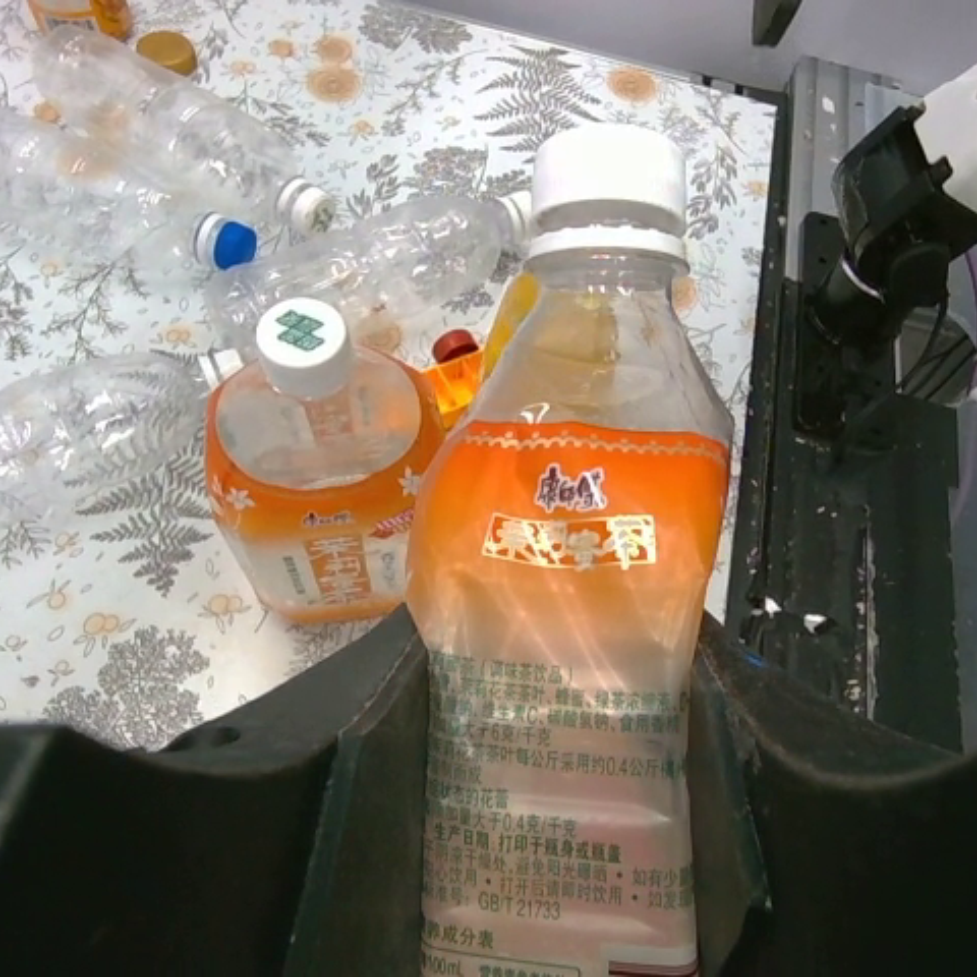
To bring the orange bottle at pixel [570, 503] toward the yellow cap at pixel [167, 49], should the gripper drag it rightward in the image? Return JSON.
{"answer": "no"}
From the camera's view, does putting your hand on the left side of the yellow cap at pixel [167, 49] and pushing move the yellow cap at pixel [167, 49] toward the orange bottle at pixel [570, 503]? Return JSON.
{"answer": "yes"}
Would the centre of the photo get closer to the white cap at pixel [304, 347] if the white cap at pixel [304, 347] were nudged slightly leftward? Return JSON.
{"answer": "no"}
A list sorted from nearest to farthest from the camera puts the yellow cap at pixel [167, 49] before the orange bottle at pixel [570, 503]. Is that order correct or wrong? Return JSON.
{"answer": "wrong"}
